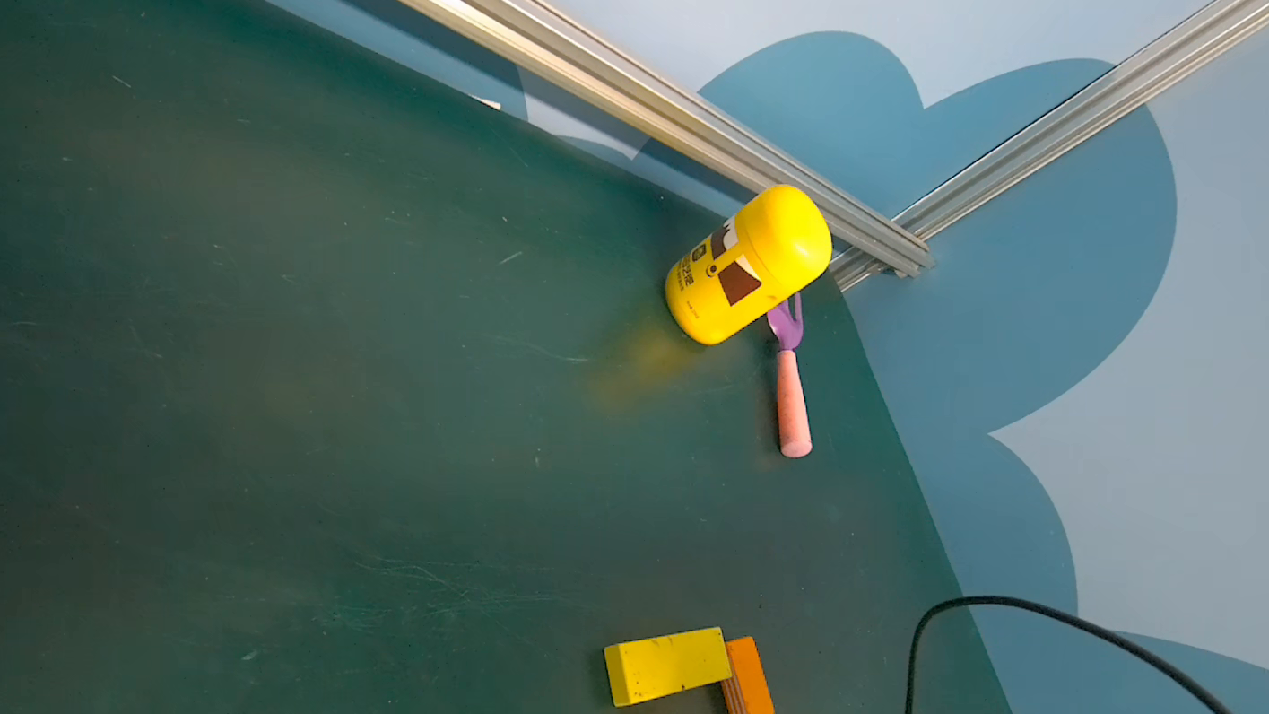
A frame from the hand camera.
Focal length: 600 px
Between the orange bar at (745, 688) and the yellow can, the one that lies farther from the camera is the yellow can.
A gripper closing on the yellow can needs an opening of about 7 centimeters.
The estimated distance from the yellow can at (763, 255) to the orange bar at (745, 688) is 26 centimeters.
